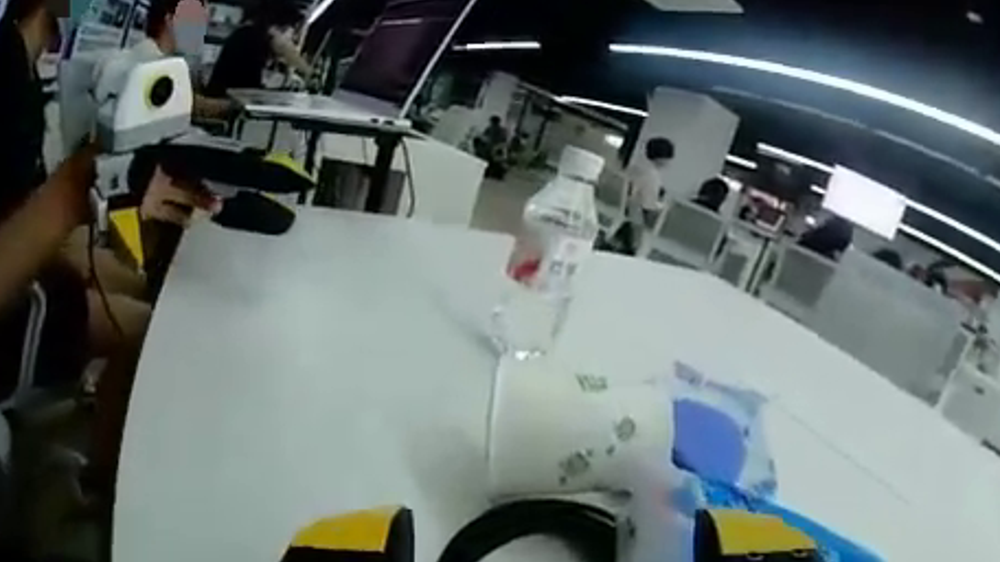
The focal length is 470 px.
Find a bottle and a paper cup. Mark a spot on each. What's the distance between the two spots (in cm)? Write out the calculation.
Bottle: at (553, 244), depth ≈ 34.9 cm
Paper cup: at (569, 431), depth ≈ 20.5 cm
Offset across the image ≈ 10.4 cm
Depth offset = 34.9 - 20.5 = 14.4 cm
Total distance = √(offset across the image² + depth offset²) = √(10.4² + 14.4²) = 17.8 cm
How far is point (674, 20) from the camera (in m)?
4.03
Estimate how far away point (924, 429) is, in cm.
59.2
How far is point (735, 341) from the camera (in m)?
0.67
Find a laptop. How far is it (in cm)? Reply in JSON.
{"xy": [406, 40], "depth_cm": 69.4}
